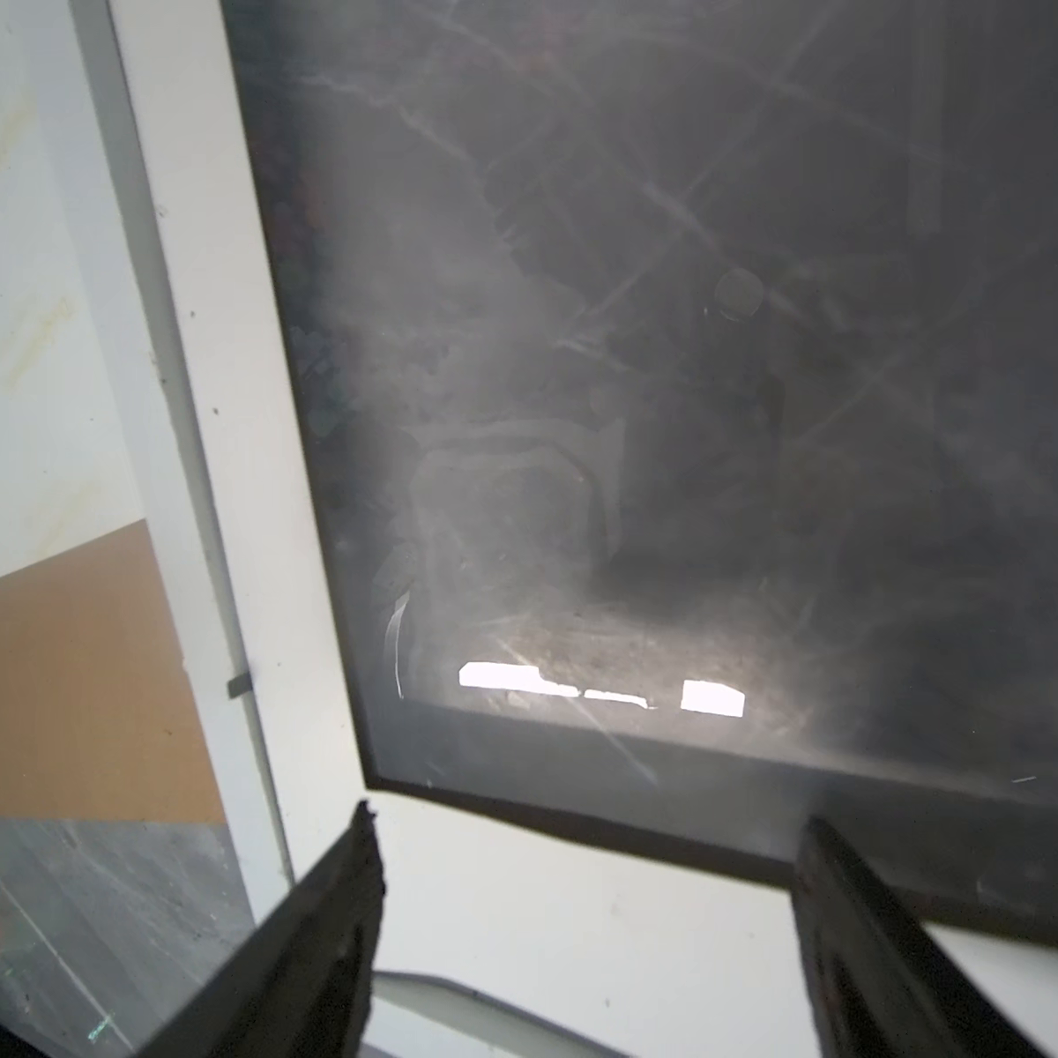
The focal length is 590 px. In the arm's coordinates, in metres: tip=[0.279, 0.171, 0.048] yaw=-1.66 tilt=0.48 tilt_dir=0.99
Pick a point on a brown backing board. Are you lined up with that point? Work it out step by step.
Brown backing board: at (25, 696)
Where the gripper would land: (643, 729)
Error right in the image ≈ -0.247 m
Error up in the image ≈ -0.047 m, ignoring height (the point only appears above the landing spot because of the viewpoint)
Image right, in the arm's axes = (cos(yaw), sin(yaw)) = (cos(-1.66), sin(-1.66)) = (-0.089, -0.996)
Image up, in the arm's axes = (-sin(yaw), cos(yaw)) = (0.996, -0.089)
Move = error right × image right + error up × image up = -0.247 × (-0.089, -0.996) + (-0.047) × (0.996, -0.089) = (-0.025, 0.250) m
Goal = tip + move = (0.279, 0.171) + (-0.025, 0.250) = (0.254, 0.421) m
Length of the move = √((-0.025)² + 0.250²) = 0.251 m
Lined up (within 0.02 m)? 0.251 ≥ 0.02, so no
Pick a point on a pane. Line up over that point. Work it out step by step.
Pane: at (836, 346)
Where the gripper would land: (643, 729)
Error right in the image ≈ 0.031 m
Error up in the image ≈ 0.073 m
Image right, in the arm's axes = (cos(yaw), sin(yaw)) = (cos(-1.66), sin(-1.66)) = (-0.089, -0.996)
Image up, in the arm's axes = (-sin(yaw), cos(yaw)) = (0.996, -0.089)
Move = error right × image right + error up × image up = 0.031 × (-0.089, -0.996) + 0.073 × (0.996, -0.089) = (0.070, -0.037) m
Goal = tip + move = (0.279, 0.171) + (0.070, -0.037) = (0.349, 0.134) m
Length of the move = √(0.070² + (-0.037)²) = 0.079 m
Lined up to begin with (within 0.02 m)? 0.079 ≥ 0.02, so no
